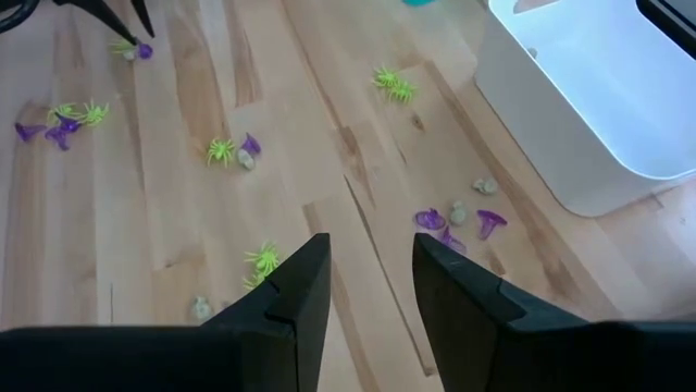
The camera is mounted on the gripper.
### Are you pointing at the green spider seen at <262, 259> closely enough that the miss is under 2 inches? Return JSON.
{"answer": false}

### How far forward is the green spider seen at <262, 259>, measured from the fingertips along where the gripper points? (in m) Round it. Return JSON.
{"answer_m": 0.15}

